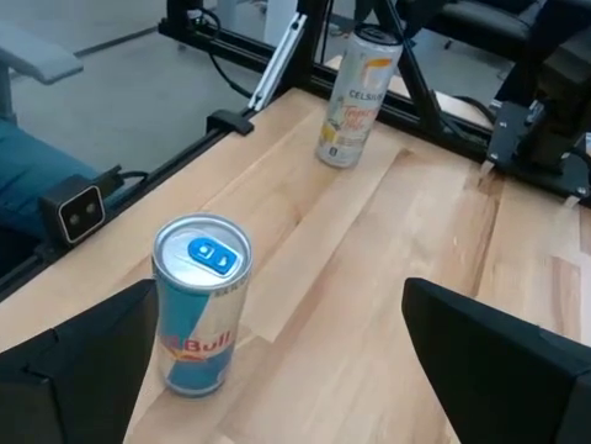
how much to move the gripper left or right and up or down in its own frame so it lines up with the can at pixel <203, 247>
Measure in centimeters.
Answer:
3.4 centimeters left, 2.9 centimeters down
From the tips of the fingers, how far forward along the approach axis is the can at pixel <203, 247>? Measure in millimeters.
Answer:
96 millimeters
